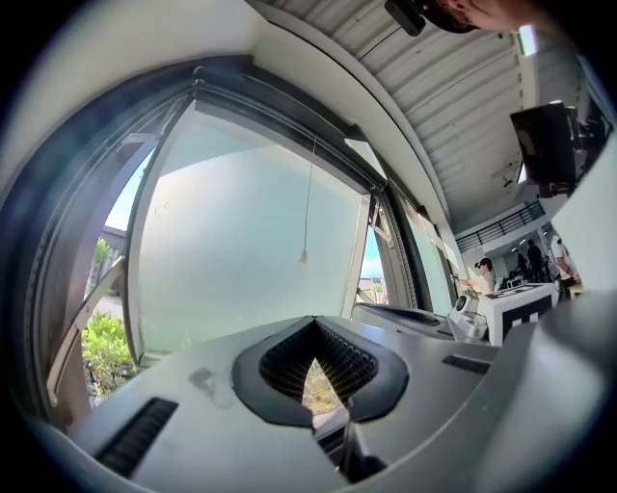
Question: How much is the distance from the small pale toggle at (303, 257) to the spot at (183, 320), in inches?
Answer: ~16.2 inches.

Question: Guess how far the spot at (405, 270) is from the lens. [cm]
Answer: ~46.8 centimeters.

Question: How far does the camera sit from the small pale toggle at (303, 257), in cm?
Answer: ~50.5 centimeters.

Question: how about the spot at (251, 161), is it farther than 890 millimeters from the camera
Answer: No.

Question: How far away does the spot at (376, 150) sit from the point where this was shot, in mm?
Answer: ~1138 millimeters.

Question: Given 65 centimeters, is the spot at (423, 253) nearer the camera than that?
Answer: No.

